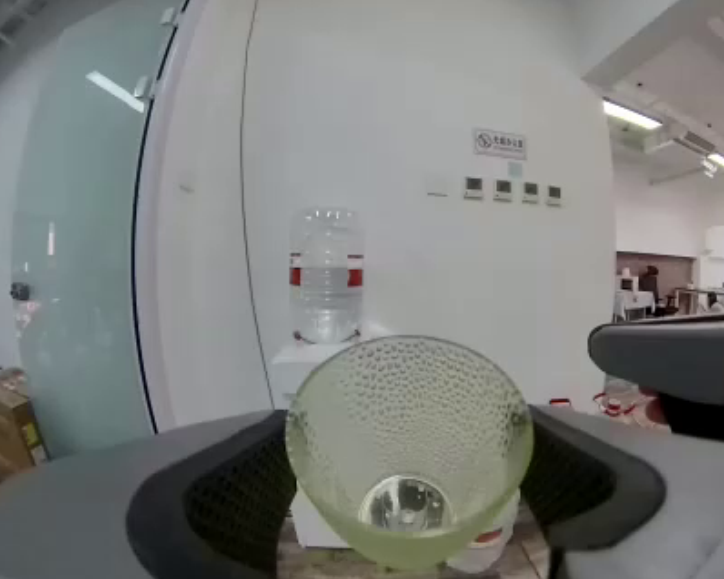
**Question:** Relative to the spot at pixel (302, 166), how far back does the spot at pixel (623, 128) sit? [centimetres]
**Answer:** 149.5

**Question:** distance camera the spot at pixel (281, 292)
[centimetres]
**Answer:** 109.9

**Question:** What's the camera's distance to the spot at pixel (364, 372)? [centimetres]
**Answer:** 10.7

**Question:** Next, the distance between the spot at pixel (373, 297) and the spot at pixel (281, 292). [centimetres]
**Answer:** 37.1

**Question:** is the spot at pixel (173, 381) closer than 60 cm to the camera
**Answer:** nope

